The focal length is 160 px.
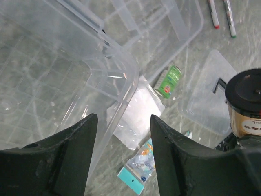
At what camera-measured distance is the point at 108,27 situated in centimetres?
24.7

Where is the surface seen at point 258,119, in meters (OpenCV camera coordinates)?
(0.098, 0.016, 0.121)

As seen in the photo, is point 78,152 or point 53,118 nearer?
point 78,152

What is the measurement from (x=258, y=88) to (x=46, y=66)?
0.768 feet

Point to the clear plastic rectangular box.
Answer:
[61,81]

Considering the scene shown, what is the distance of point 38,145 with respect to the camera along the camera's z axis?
0.075m

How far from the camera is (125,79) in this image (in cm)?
27.1

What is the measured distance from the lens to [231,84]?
0.444 ft

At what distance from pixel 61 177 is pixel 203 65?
384mm

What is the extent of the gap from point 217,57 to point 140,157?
310mm

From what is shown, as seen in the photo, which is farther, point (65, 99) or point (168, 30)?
point (168, 30)

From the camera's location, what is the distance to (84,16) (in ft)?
0.741

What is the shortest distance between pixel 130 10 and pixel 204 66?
22.6 centimetres

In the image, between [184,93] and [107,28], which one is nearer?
[107,28]

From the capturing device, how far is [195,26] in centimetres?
34.1

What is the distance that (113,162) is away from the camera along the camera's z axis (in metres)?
0.296

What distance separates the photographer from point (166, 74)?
0.301 metres

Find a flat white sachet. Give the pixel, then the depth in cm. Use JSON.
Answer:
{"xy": [136, 116], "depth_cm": 29.0}

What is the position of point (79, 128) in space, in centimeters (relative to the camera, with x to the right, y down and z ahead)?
(-3.3, 1.9, 10.3)
